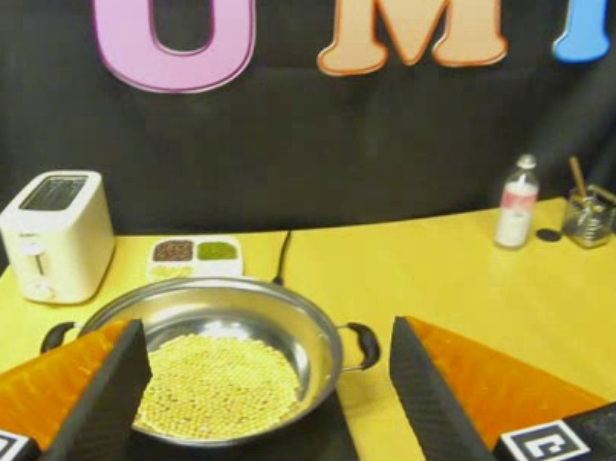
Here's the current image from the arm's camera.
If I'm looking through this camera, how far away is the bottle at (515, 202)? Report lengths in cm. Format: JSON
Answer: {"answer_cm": 80.8}
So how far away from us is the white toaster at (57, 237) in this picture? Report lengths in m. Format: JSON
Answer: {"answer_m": 0.626}
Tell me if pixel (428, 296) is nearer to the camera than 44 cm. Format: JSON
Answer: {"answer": false}
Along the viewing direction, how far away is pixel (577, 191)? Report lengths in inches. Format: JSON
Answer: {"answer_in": 34.9}
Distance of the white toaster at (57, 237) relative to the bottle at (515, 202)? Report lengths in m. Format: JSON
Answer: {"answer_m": 0.738}
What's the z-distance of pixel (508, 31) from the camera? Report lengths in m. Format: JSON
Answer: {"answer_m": 0.780}
